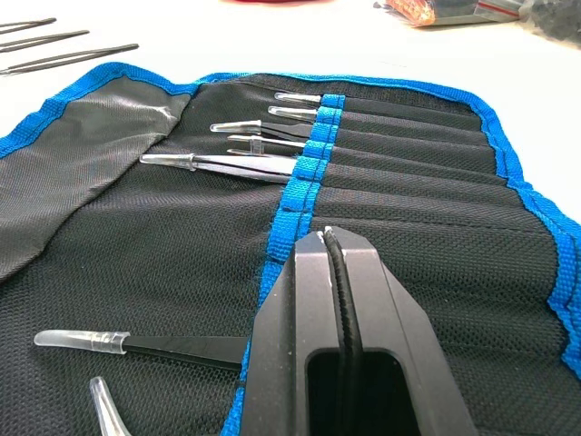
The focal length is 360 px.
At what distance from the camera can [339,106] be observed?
189 mm

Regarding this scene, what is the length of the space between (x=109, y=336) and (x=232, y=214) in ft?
0.171

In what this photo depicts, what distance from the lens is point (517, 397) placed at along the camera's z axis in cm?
8.4

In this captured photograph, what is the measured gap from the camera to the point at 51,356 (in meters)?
0.091

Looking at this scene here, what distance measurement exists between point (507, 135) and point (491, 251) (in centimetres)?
11.4

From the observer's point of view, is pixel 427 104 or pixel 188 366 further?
pixel 427 104

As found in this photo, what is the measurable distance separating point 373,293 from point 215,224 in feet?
0.225

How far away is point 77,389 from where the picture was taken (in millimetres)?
86

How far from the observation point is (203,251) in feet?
0.368

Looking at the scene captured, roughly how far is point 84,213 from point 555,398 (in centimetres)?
15.2

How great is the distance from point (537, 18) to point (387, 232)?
16.28 inches

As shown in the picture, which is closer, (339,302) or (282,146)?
(339,302)

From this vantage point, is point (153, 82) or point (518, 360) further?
point (153, 82)

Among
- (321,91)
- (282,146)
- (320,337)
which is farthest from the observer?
(321,91)

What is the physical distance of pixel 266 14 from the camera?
44.0 cm

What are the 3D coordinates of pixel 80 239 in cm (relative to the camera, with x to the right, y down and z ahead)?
(-7.2, 0.8, 11.9)

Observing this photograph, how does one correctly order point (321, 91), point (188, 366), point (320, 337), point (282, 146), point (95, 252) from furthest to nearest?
point (321, 91), point (282, 146), point (95, 252), point (188, 366), point (320, 337)

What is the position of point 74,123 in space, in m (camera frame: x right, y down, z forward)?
(-0.106, -0.045, 0.171)

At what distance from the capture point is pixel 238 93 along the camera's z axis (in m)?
0.201

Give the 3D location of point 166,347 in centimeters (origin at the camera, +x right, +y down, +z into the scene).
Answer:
(-3.3, 3.5, 9.2)

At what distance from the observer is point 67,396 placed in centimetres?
8.5

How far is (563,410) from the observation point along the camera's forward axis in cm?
8.2

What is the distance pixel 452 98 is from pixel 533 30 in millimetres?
289
